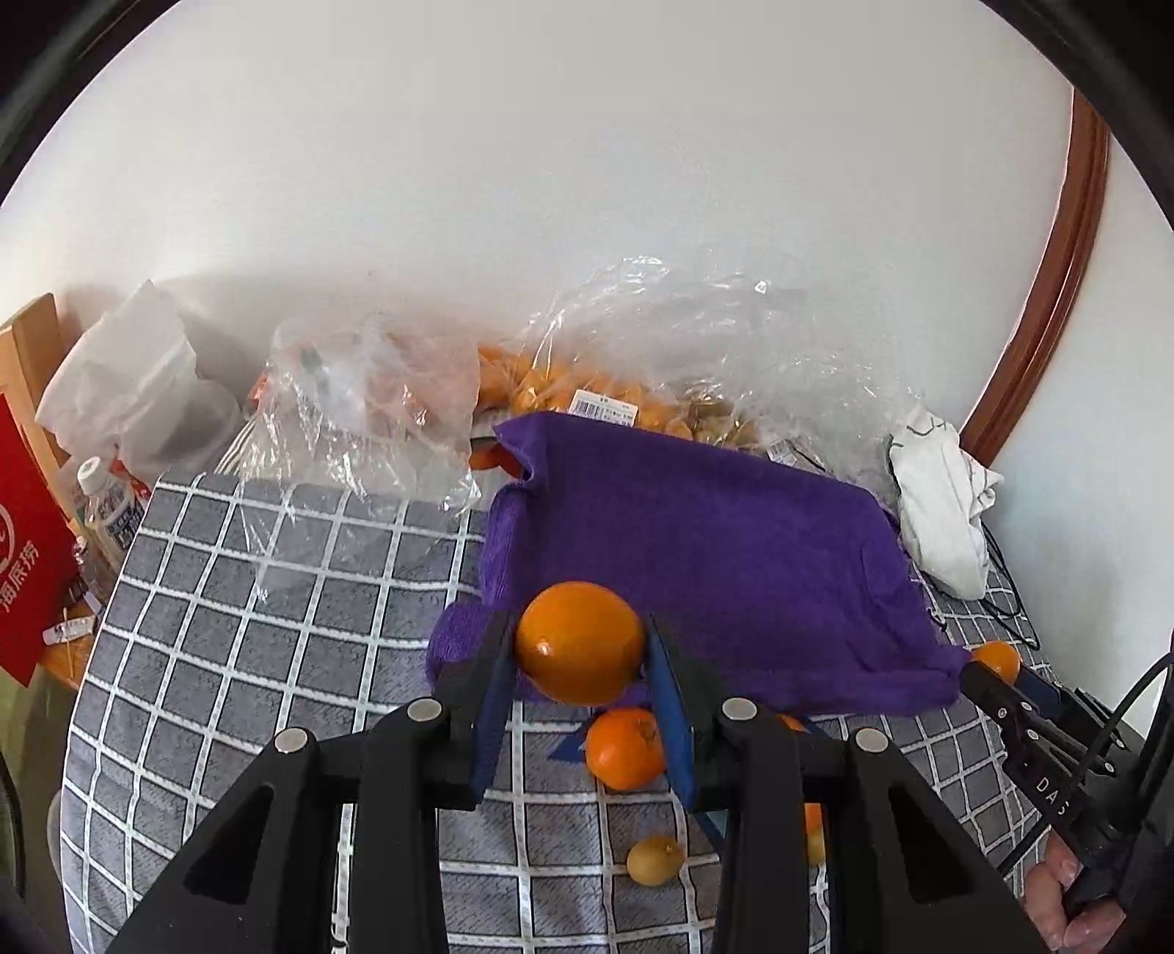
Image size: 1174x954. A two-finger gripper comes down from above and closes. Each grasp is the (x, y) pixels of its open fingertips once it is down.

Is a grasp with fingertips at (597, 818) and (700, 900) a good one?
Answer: Yes

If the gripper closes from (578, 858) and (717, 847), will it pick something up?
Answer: No

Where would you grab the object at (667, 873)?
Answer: [[650, 904], [652, 817]]

